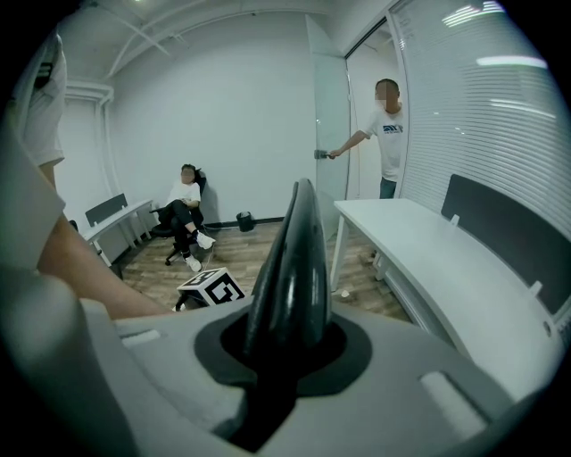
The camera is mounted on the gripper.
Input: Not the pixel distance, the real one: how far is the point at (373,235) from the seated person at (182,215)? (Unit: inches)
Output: ~58.5 in
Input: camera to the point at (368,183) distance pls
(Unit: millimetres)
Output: ~1258 mm
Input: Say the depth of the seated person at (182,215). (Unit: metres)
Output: ~1.113 m
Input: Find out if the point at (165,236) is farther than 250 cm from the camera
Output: no
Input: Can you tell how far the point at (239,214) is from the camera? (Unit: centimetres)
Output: ~199.5 cm
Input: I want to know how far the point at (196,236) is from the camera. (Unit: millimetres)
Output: ~1168 mm
